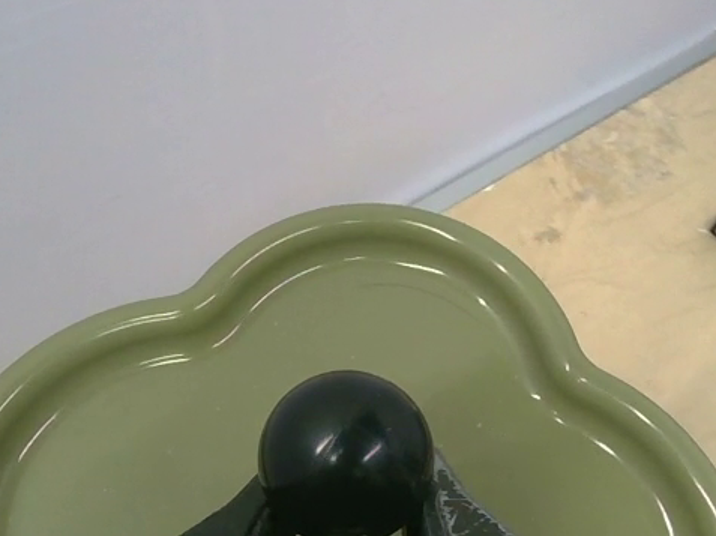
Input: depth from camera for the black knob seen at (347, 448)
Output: about 10.2cm
